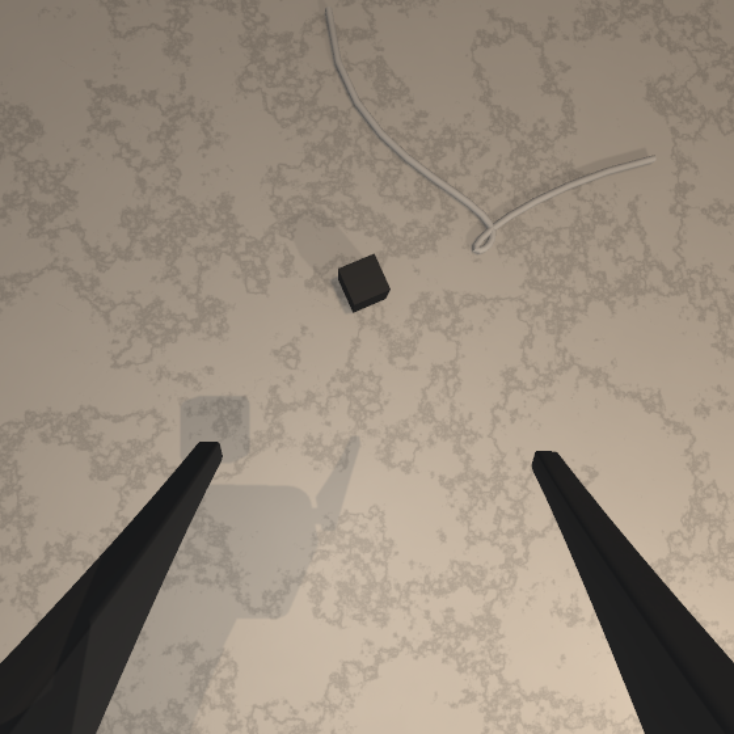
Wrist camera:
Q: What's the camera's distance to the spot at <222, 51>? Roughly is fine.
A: around 34cm
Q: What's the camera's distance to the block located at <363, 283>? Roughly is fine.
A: around 30cm
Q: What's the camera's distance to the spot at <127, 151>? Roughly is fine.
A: around 33cm
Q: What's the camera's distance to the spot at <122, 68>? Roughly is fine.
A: around 33cm
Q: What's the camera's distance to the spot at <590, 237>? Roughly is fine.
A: around 36cm
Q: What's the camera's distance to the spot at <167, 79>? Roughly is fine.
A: around 34cm
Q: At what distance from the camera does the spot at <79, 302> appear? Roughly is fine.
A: around 32cm
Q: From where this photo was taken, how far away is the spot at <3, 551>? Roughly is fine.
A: around 30cm
